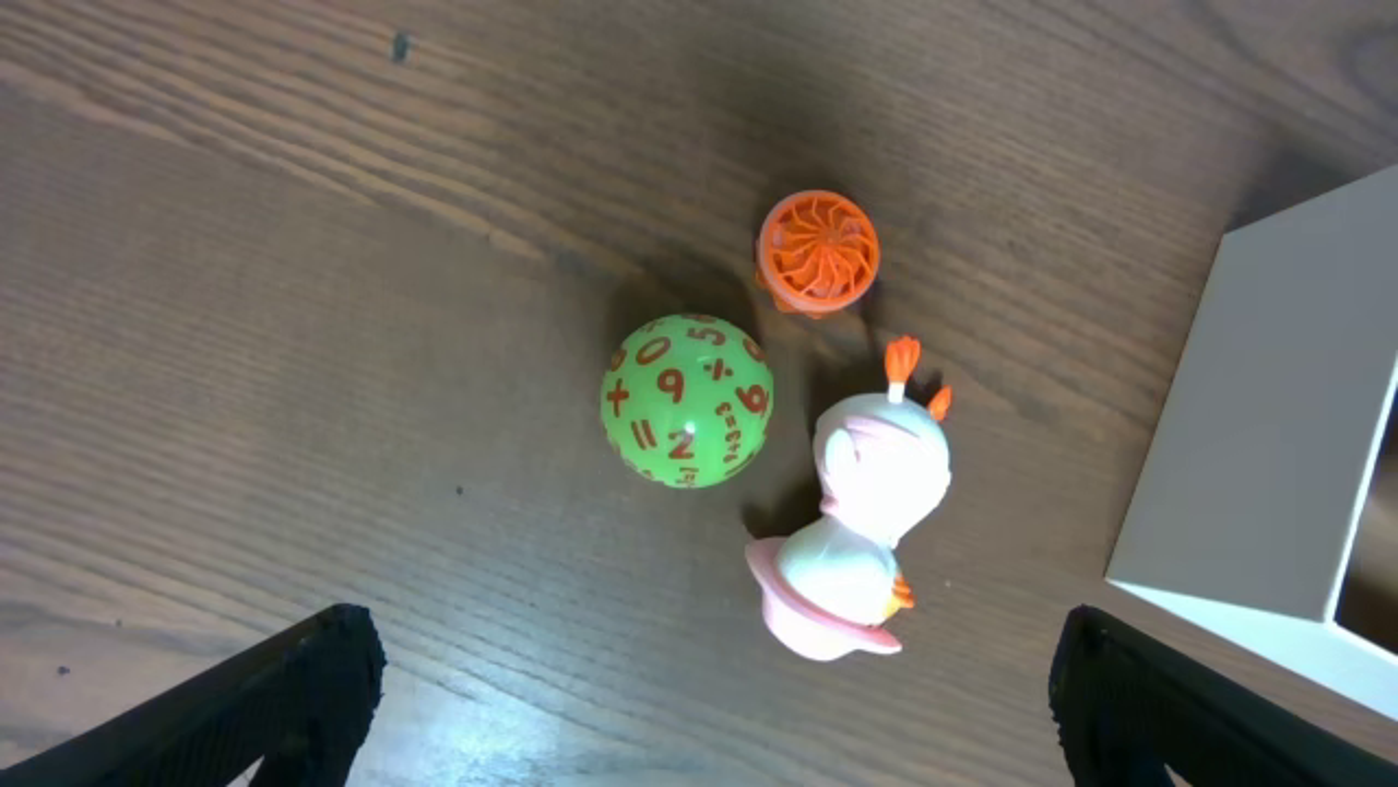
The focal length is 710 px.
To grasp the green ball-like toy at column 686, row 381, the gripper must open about 6.1 cm.
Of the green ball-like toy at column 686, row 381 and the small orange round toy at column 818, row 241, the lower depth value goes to the green ball-like toy.
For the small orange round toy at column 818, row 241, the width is 5.2 cm.
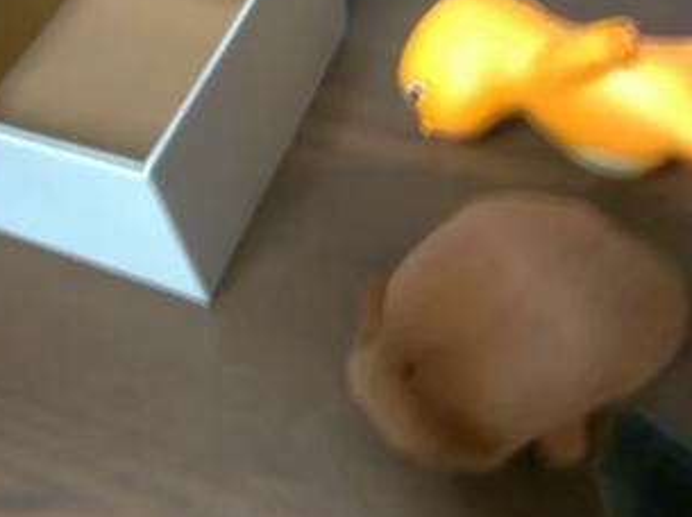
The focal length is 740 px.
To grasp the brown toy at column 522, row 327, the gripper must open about 10.3 cm.
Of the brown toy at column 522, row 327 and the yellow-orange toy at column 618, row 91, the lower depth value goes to the brown toy.
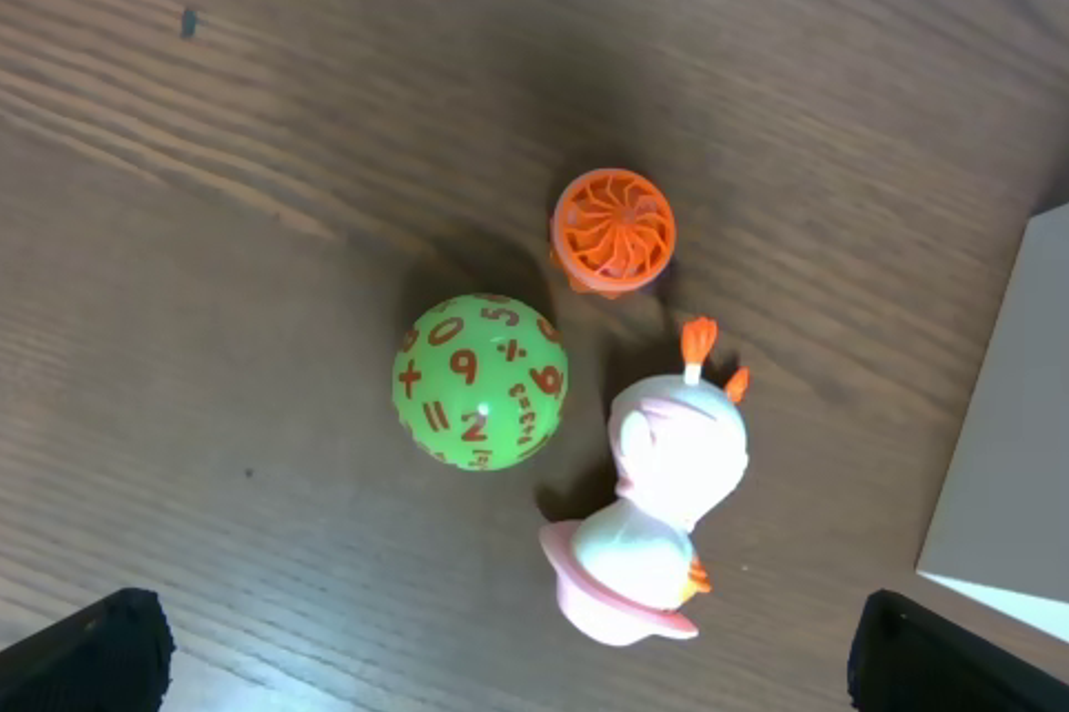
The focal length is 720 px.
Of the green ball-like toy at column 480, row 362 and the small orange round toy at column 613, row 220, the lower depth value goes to the green ball-like toy.
